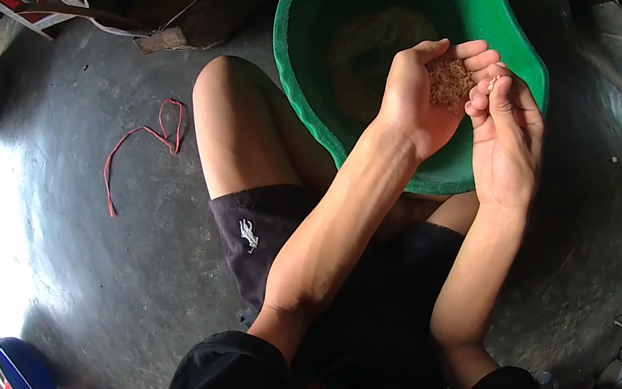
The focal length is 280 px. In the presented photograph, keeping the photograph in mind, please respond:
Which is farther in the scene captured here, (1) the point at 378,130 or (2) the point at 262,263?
(2) the point at 262,263

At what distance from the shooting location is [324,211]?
0.27 meters

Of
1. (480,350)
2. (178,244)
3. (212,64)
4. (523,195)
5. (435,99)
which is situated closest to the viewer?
(523,195)

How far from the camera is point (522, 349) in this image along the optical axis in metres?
0.66

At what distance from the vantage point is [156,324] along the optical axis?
1.946 feet

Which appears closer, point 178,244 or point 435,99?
point 435,99

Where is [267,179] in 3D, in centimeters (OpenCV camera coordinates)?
(-5.8, -2.0, 37.1)

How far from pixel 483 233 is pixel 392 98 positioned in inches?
6.15

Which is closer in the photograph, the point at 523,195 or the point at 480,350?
the point at 523,195

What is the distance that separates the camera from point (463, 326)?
278 mm

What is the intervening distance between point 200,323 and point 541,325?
3.507ft

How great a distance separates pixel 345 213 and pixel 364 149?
0.06m

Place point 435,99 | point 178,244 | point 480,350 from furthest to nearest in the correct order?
1. point 178,244
2. point 480,350
3. point 435,99

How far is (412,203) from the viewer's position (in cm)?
47.0

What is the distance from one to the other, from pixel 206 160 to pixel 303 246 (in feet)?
0.65

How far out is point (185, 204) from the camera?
1.817ft

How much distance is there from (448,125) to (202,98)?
12.56 inches

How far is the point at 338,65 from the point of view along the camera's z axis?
1.619 feet

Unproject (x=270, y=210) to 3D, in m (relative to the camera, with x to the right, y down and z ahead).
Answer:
(-0.053, 0.020, 0.369)

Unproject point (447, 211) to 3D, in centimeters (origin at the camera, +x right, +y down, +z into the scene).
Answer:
(23.4, 2.6, 44.7)

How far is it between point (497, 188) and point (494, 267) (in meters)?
0.09

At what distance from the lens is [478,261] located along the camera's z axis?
0.817ft

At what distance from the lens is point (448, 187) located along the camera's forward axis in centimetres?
36.4
